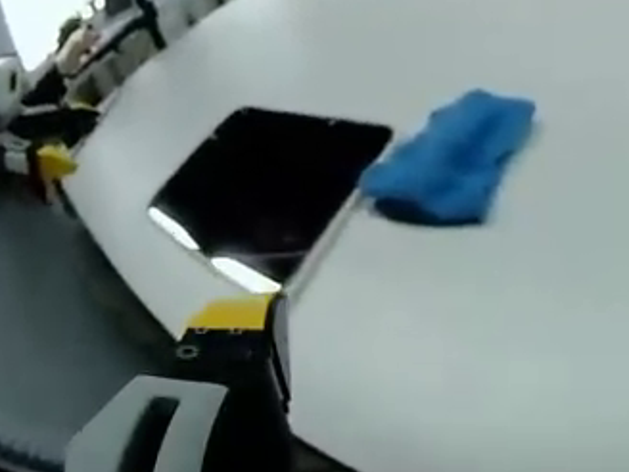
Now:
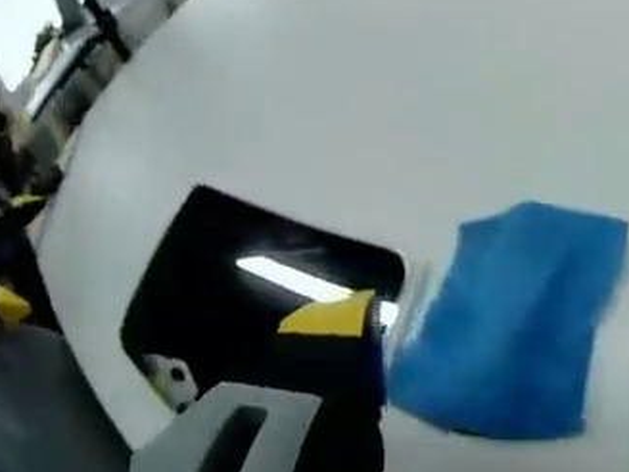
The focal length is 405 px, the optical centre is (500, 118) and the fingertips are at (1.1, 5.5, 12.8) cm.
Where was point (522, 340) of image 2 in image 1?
[454, 153]
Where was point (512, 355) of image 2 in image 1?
[446, 160]
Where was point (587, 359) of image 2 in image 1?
[496, 182]
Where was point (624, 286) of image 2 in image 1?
[532, 149]
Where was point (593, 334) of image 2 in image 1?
[501, 166]
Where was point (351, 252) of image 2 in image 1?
[356, 129]
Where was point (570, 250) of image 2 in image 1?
[494, 112]
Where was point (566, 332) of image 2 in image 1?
[484, 158]
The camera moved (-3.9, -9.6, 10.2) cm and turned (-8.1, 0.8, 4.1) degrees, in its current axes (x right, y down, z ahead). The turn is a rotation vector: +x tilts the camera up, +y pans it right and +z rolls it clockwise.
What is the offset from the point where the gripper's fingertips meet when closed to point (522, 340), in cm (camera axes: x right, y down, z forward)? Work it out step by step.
Match in image 1: (454, 153)
Lens distortion: too large to triangulate
Depth ≈ 13.9 cm
Right of the camera ≈ 0.9 cm
Down from the camera ≈ 8.5 cm
From the fingertips = (right, down, depth) − fingertips = (0.9, 8.5, 13.9) − (1.1, 5.5, 12.8) = (-0.2, 3.0, 1.1) cm
Would the fingertips close on that exact spot? no
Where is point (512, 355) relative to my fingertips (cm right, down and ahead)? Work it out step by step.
Match in image 1: (446, 160)
Lens distortion: too large to triangulate
Depth ≈ 13.5 cm
Right of the camera ≈ 0.5 cm
Down from the camera ≈ 9.0 cm
From the fingertips = (right, down, depth) − fingertips = (0.5, 9.0, 13.5) − (1.1, 5.5, 12.8) = (-0.6, 3.5, 0.7) cm
Would the fingertips close on that exact spot? no
